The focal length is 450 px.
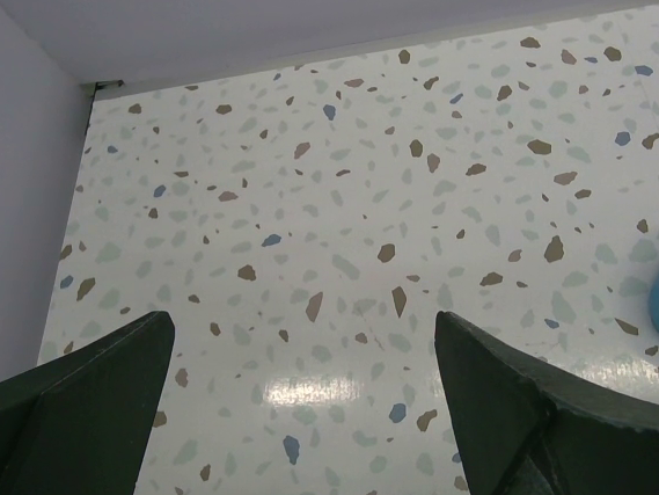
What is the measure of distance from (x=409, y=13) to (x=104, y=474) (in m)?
0.52

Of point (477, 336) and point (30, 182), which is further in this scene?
point (30, 182)

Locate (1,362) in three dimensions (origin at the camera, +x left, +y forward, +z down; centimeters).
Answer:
(31.2, 42.3, 10.9)

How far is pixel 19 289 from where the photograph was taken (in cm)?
45.3

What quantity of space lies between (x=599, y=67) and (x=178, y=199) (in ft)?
1.45

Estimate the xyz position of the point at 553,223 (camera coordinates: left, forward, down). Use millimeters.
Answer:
(-192, 388, -21)

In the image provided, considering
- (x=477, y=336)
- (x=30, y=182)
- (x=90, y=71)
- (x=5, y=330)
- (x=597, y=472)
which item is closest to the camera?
(x=597, y=472)

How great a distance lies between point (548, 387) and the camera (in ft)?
0.27

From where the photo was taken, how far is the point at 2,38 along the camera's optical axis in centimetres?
47.2

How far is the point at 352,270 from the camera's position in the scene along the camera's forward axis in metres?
0.41

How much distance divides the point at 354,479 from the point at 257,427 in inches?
3.46

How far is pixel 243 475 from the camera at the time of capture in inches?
14.04

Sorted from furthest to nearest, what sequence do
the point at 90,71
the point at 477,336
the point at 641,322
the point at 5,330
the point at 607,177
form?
the point at 90,71 > the point at 5,330 > the point at 607,177 > the point at 641,322 > the point at 477,336

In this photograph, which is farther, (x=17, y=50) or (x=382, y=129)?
(x=17, y=50)

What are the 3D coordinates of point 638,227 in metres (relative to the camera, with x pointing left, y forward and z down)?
(-0.257, 0.373, -0.016)

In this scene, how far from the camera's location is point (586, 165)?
40.2 centimetres

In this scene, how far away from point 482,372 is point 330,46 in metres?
0.50

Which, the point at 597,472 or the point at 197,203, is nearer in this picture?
the point at 597,472

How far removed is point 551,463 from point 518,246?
0.34 m

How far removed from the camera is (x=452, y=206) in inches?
16.19

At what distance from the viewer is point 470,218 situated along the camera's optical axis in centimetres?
40.3

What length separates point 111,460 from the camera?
105 mm

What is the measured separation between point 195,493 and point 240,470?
41 mm
